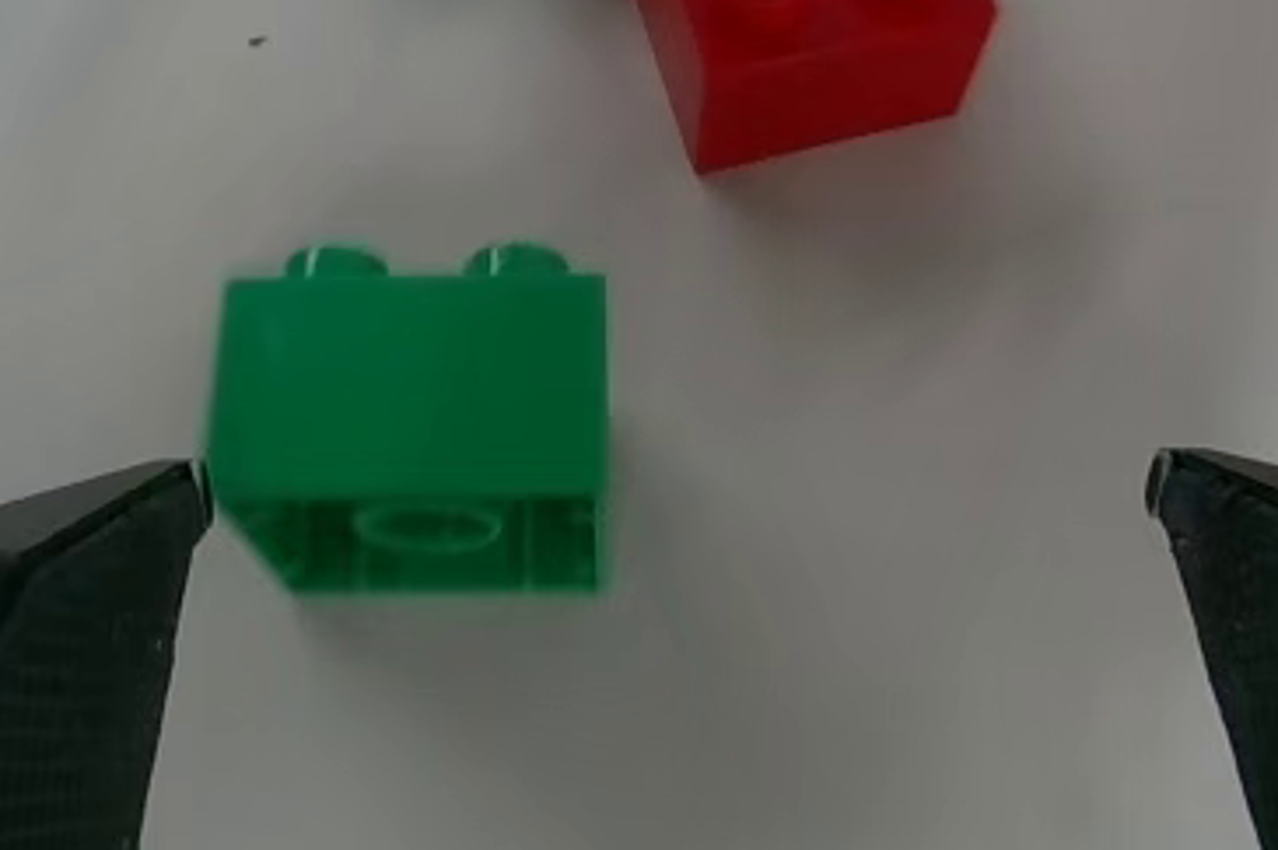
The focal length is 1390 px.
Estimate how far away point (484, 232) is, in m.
0.163
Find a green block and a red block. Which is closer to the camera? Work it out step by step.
Green block: at (411, 425), depth ≈ 11.5 cm
Red block: at (817, 1), depth ≈ 14.6 cm
Compare the depths: 11.5 < 14.6
Answer: green block
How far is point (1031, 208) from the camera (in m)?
0.161
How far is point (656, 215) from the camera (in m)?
0.163
